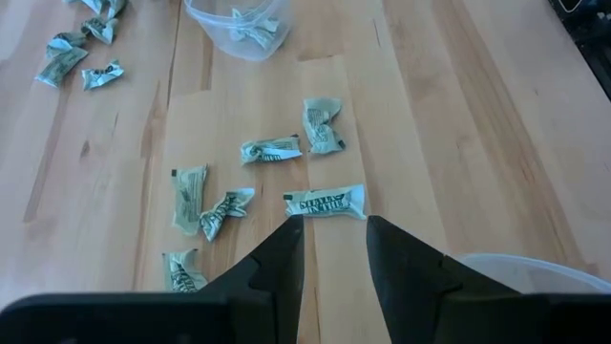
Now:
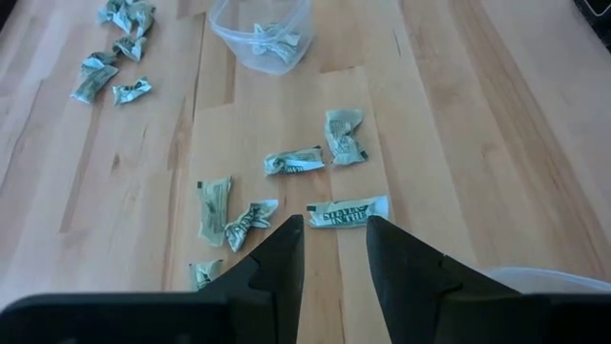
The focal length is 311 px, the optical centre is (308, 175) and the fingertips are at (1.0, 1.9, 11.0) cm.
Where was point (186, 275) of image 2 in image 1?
[159, 265]
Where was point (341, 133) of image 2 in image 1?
[319, 122]
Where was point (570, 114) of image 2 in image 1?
[541, 108]
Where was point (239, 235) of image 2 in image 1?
[214, 224]
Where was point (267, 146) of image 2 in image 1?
[244, 134]
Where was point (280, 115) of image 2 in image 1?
[257, 102]
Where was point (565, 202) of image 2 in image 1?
[534, 193]
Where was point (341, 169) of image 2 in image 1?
[318, 158]
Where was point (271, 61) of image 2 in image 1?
[249, 47]
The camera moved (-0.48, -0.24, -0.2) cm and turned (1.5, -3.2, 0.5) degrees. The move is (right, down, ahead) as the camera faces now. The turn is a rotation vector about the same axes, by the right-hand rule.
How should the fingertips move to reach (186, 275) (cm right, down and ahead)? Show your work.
In image 1: (159, 265)
Lens distortion: small
Without the rotation = (159, 265) rotated by (-1.5, 3.2, -0.5) degrees = (180, 273)
Shift in x = 180 − 186 = -6 px, too small to triangulate
Depth by eye ≈ 25.1 cm
Right of the camera ≈ -10.0 cm
Down from the camera ≈ 8.2 cm
Offset = (right, down, depth) − fingertips = (-10.0, 8.2, 25.1) − (1.0, 1.9, 11.0) = (-11.0, 6.3, 14.1) cm
Between the fingers? no
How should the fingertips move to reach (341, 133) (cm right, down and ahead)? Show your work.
In image 1: (319, 122)
Lens distortion: small
Without the rotation = (319, 122) rotated by (-1.5, 3.2, -0.5) degrees = (336, 130)
Shift in x = 336 − 341 = -5 px, too small to triangulate
Depth by eye ≈ 26.5 cm
Right of the camera = (x − centre x) × depth / focal length = (341 − 308) × 26.5 / 311 = 2.8 cm
Down from the camera = (y − centre y) × depth / focal length = (133 − 175) × 26.5 / 311 = -3.6 cm
Offset = (right, down, depth) − fingertips = (2.8, -3.6, 26.5) − (1.0, 1.9, 11.0) = (1.8, -5.5, 15.5) cm
Between the fingers? no
